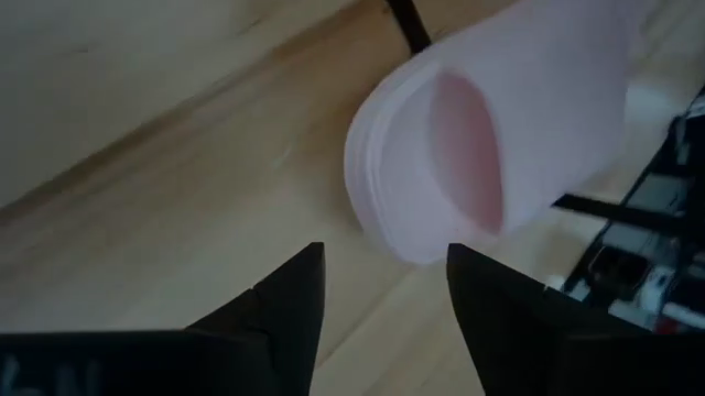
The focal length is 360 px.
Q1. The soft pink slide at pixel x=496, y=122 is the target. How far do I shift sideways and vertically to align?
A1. Depth aside, aligning with the soft pink slide at pixel x=496, y=122 needs a move of 0.043 m to the right and 0.038 m up.

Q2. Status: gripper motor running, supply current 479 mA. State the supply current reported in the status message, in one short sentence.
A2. The reported supply current is 479 mA.

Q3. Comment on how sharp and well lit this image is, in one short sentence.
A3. The image is blurry and rather dim.

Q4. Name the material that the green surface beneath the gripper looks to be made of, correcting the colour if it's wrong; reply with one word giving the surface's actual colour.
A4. Beige

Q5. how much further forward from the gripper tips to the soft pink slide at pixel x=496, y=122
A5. The forward offset of the soft pink slide at pixel x=496, y=122 from the gripper's fingertips along the gripper's pointing direction is 0.040 m.

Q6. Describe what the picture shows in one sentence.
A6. A pale pink slipper-like item lies on a light wooden surface in front of two dark gripper fingers, with a cluttered dark object at the right edge.

